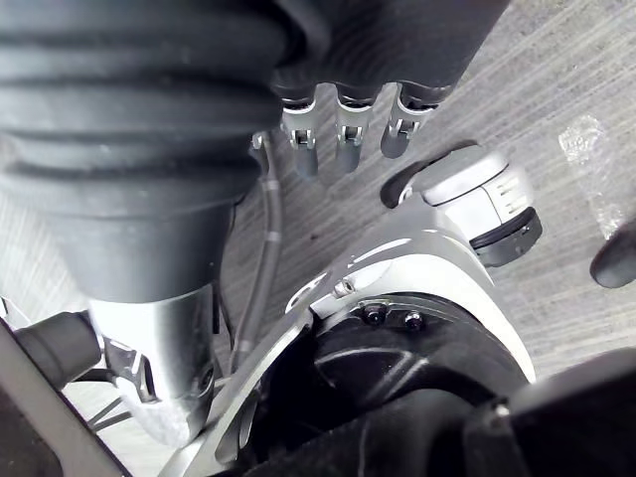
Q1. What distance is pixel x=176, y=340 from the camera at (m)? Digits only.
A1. 0.066

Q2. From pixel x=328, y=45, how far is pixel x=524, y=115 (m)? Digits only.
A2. 0.570

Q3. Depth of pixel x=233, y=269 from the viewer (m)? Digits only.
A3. 0.925

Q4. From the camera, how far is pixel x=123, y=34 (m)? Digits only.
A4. 0.038

